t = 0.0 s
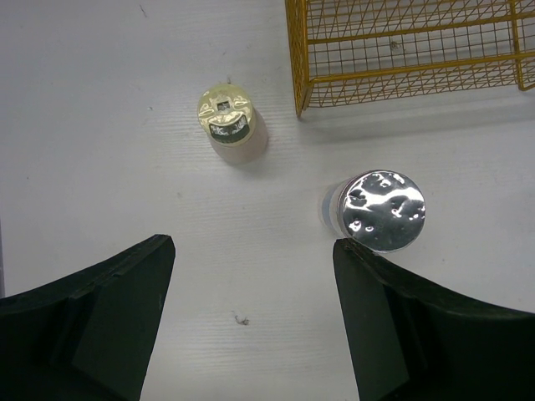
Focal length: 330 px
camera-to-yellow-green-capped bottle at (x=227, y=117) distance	269 millimeters
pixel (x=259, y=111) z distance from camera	374 millimeters
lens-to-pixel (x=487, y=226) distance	361 millimeters
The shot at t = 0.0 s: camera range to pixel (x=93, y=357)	82 millimeters
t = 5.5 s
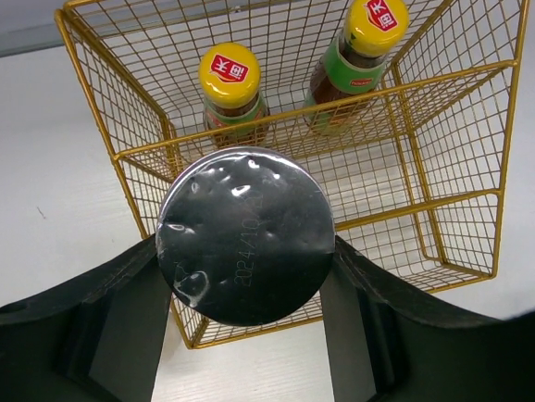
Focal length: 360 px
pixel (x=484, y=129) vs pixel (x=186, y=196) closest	pixel (x=186, y=196)
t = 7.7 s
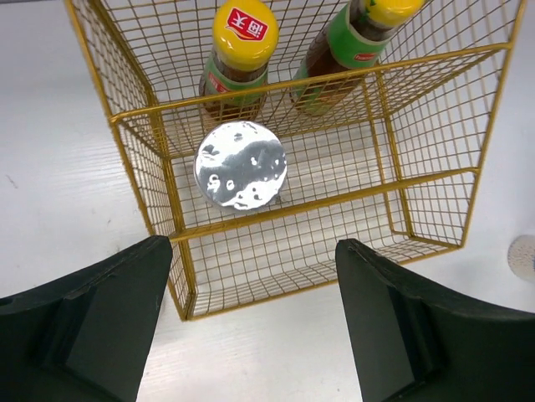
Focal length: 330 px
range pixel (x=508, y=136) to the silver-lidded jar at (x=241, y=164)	413 millimeters
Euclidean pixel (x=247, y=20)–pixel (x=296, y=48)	257 millimeters
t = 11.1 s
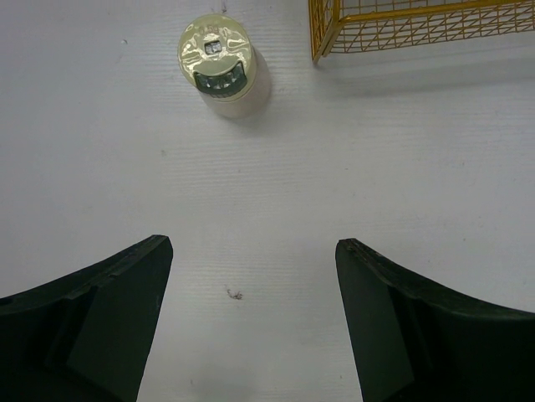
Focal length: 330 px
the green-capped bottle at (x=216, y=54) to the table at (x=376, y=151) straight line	179 millimeters
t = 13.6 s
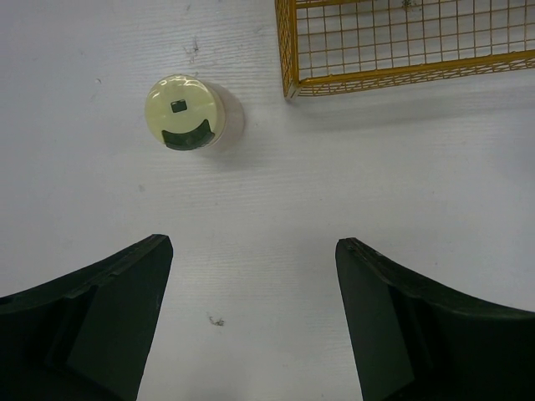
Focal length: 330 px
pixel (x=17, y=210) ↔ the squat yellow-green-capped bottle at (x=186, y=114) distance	246 millimeters
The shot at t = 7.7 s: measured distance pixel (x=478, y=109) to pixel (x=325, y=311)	329 millimeters
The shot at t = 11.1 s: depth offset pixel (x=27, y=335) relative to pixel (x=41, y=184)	-268 millimeters
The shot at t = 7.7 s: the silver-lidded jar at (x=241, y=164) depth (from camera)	199 millimeters
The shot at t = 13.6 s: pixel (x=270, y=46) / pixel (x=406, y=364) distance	283 millimeters
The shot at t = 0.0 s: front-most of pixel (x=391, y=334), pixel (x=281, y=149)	pixel (x=391, y=334)
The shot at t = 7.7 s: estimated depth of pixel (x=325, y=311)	400 millimeters
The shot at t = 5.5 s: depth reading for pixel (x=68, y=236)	405 millimeters
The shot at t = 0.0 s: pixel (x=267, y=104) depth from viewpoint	374 millimeters
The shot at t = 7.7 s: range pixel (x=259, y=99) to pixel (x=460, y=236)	346 millimeters
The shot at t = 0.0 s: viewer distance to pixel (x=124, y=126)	381 millimeters
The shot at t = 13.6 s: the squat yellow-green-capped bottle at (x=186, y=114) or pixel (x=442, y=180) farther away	pixel (x=442, y=180)
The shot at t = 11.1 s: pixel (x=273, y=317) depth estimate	344 millimeters
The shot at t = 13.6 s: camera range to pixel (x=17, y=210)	328 millimeters
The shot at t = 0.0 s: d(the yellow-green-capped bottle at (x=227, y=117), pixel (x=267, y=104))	118 millimeters
